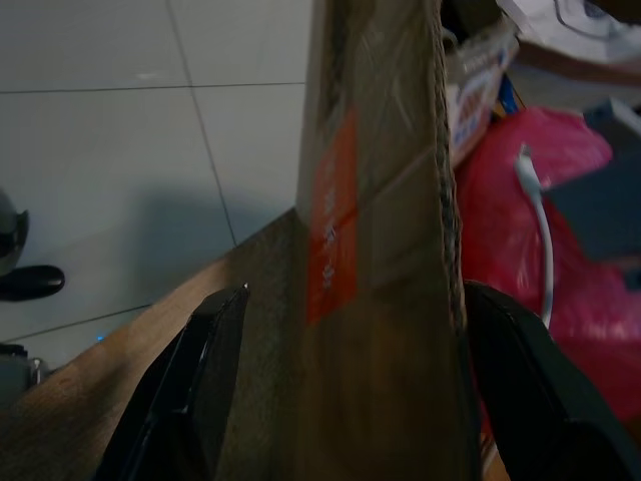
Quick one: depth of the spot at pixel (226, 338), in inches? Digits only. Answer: 4
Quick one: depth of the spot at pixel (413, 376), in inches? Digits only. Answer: 4
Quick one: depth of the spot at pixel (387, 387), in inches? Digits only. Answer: 4
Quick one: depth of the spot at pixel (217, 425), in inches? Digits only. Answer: 3
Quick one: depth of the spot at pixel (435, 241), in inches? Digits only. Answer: 3
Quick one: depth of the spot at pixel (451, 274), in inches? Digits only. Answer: 3
